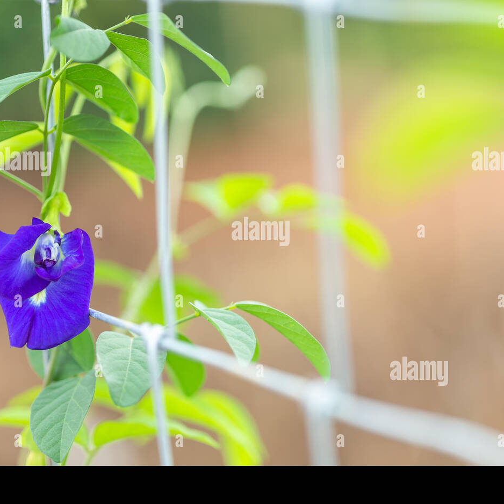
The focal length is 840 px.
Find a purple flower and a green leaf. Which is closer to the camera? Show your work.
Purple flower: pixel (43, 285), depth ≈ 29.3 cm
Green leaf: pixel (144, 430), depth ≈ 36.0 cm
Compare the depths: 29.3 < 36.0
Closer: purple flower
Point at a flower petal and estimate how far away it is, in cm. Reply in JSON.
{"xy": [52, 307], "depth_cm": 29.1}
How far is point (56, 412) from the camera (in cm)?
30.0
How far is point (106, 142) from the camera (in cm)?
32.0
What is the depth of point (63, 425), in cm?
29.6
